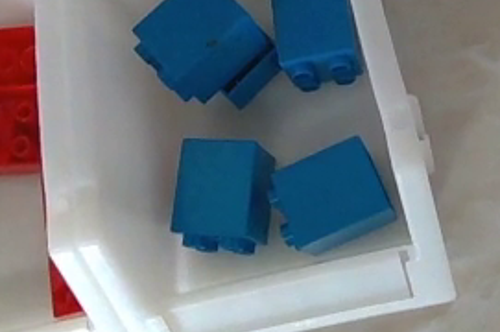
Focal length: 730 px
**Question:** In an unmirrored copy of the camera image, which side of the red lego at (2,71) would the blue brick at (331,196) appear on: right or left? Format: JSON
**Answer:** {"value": "right"}

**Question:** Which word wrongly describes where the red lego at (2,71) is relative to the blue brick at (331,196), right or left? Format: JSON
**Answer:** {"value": "right"}

